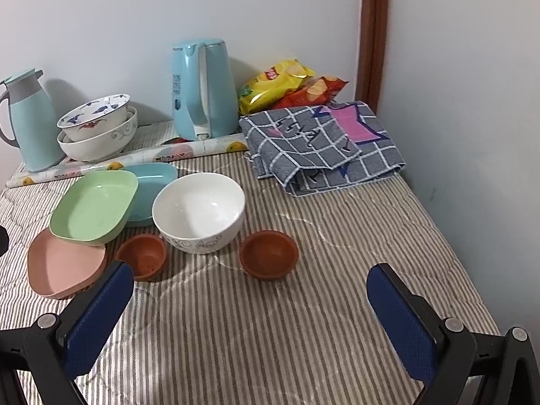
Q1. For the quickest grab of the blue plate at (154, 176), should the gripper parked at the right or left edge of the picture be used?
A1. left

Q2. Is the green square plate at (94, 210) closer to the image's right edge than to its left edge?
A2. no

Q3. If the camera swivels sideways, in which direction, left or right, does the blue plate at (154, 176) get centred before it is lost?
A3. left

